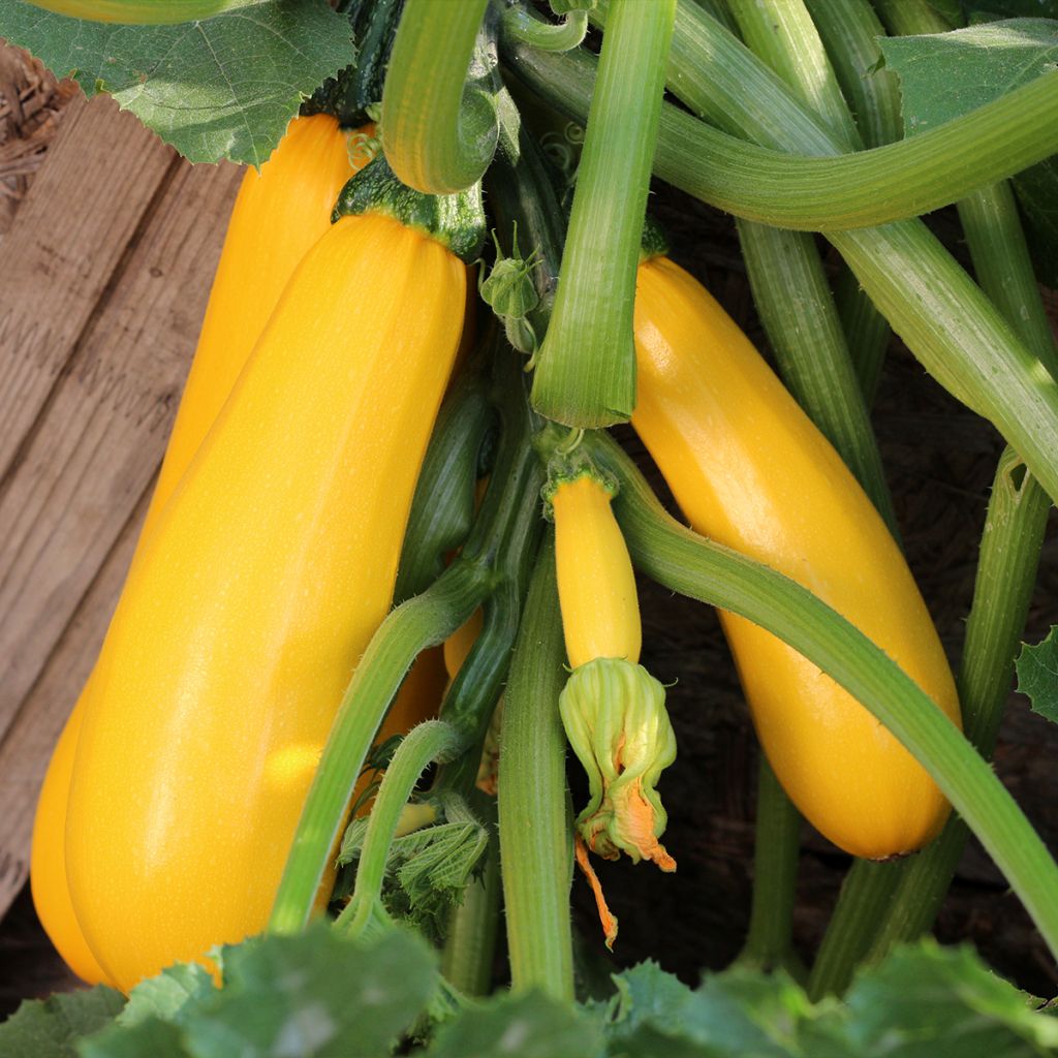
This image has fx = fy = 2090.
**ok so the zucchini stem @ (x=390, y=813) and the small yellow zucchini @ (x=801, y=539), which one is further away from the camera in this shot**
small yellow zucchini

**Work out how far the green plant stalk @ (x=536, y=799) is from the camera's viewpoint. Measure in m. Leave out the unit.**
0.539

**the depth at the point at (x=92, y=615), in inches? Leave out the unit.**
30.5

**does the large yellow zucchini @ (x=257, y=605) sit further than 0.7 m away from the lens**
no

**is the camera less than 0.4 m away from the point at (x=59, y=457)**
no

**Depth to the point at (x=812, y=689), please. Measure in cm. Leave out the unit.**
58.5

